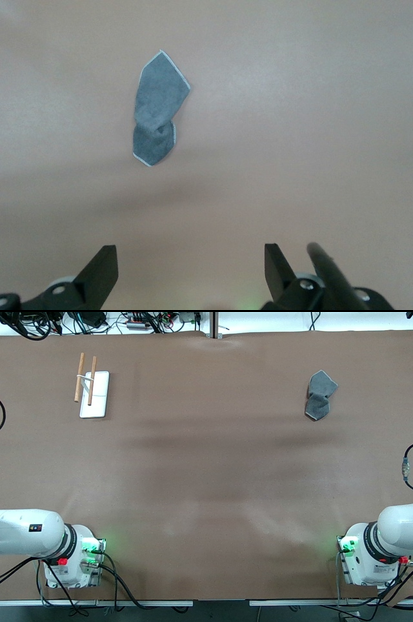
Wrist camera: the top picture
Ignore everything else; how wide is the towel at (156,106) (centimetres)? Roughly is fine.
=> 10cm
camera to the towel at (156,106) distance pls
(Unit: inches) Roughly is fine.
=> 23in
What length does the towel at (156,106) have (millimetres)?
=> 253mm
